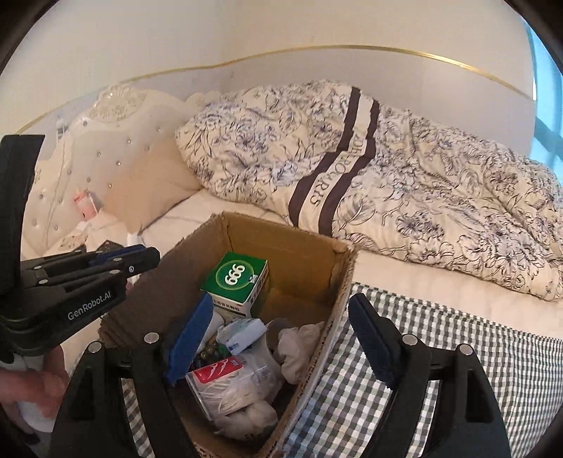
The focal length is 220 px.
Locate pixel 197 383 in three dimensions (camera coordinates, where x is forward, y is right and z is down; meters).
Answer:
(0.173, -0.086, 0.151)

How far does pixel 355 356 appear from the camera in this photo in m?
0.282

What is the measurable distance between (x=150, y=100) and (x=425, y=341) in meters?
1.475

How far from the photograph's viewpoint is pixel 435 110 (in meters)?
0.740

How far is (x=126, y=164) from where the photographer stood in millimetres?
843

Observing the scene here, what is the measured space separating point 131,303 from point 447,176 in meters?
0.815

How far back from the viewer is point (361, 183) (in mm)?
546

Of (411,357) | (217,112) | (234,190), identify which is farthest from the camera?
(217,112)

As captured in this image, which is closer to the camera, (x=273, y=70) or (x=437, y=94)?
(x=437, y=94)

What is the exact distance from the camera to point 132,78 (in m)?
0.759

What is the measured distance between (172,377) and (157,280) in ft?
0.759

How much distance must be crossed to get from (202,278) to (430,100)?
1209mm

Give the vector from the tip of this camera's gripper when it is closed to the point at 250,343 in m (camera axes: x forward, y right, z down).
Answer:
(0.096, -0.036, 0.086)

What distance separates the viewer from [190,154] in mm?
698

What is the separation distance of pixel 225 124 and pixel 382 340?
30.79 inches

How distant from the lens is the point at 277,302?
14.59 inches

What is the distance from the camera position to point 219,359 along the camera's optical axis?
10.06 inches

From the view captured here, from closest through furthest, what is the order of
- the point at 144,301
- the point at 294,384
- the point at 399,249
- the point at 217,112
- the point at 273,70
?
1. the point at 294,384
2. the point at 144,301
3. the point at 399,249
4. the point at 217,112
5. the point at 273,70

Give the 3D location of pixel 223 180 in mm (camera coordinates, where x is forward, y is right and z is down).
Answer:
(678, -190, -184)

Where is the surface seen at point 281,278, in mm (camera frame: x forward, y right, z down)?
(364, 0, 71)

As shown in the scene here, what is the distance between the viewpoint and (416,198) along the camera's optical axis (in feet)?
1.604

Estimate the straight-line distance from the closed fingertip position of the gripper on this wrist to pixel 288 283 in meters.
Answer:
0.239

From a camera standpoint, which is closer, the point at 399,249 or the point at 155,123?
the point at 399,249

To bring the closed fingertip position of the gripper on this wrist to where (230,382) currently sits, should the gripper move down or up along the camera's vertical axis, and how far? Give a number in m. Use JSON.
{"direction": "down", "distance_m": 0.113}

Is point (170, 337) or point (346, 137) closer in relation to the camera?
point (170, 337)

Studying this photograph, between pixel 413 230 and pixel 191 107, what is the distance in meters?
1.354

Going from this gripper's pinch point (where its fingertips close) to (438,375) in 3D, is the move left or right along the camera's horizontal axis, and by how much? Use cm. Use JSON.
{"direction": "right", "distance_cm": 6.4}
